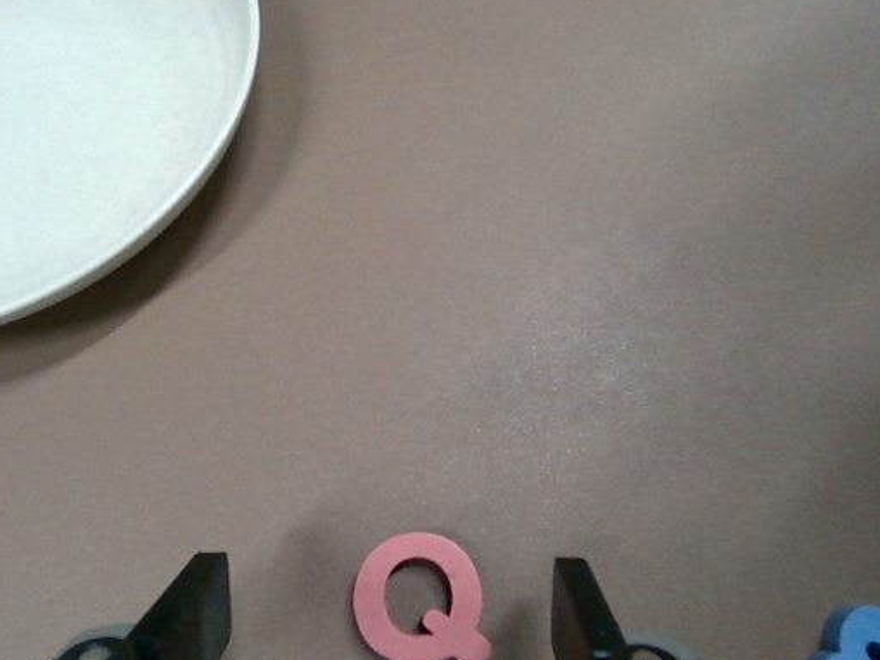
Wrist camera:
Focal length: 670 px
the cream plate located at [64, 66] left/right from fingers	0.118 m to the left
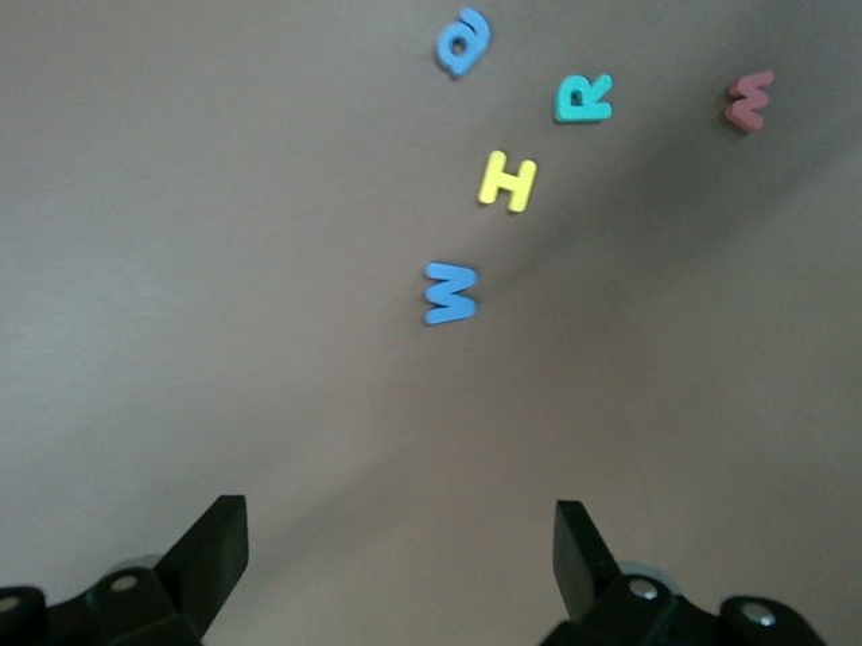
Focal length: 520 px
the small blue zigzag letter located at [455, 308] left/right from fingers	0.023 m to the right
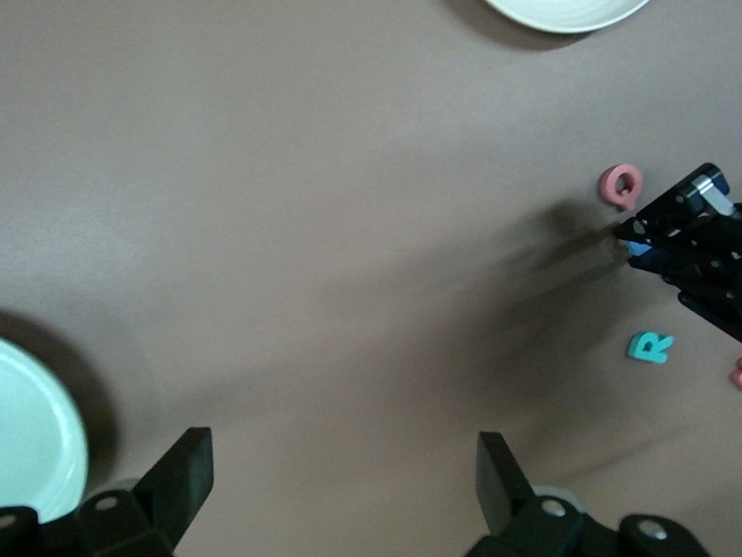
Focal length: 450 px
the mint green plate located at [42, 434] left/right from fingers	0.235 m to the left
